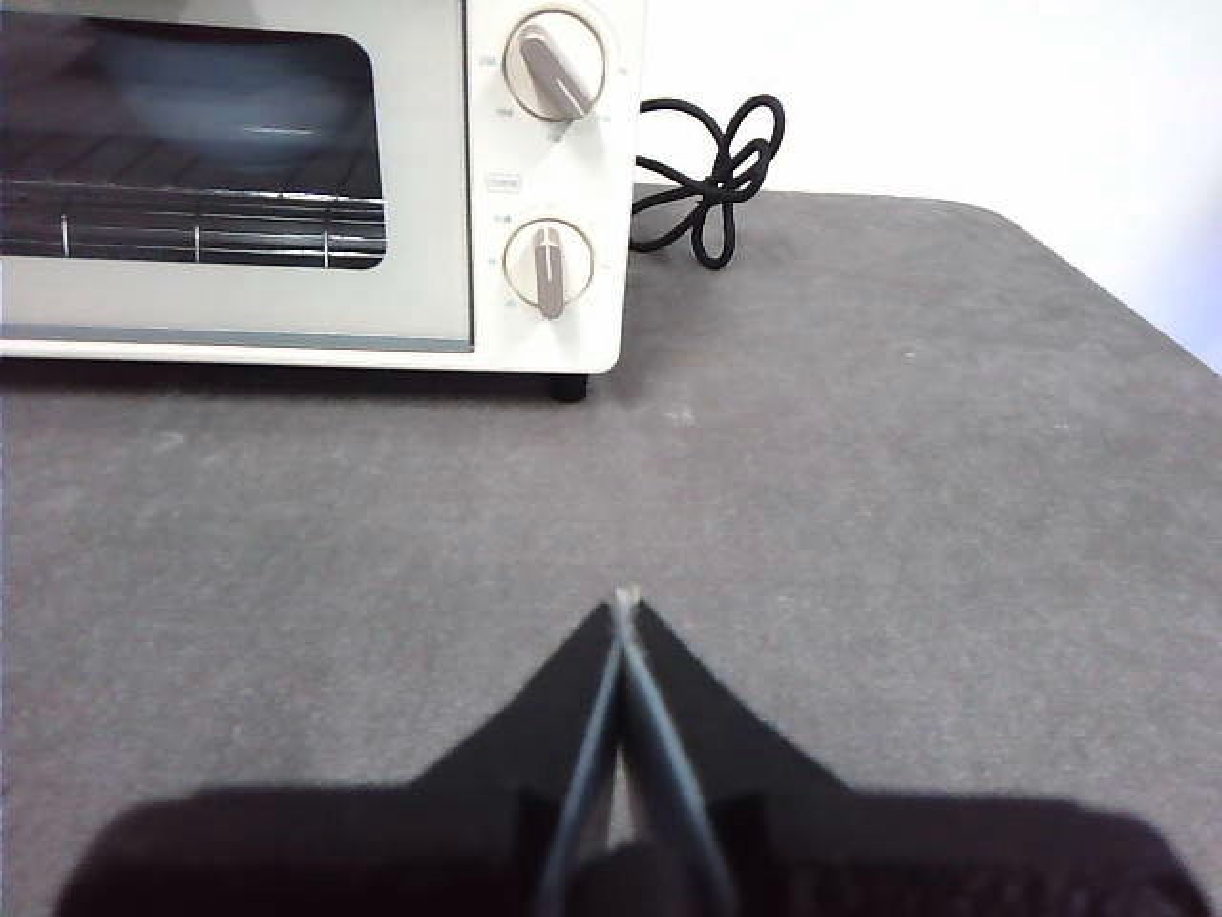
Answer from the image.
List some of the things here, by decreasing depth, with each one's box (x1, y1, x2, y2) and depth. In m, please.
- black power cord: [630, 94, 785, 269]; 0.549 m
- white toaster oven: [0, 0, 643, 374]; 0.334 m

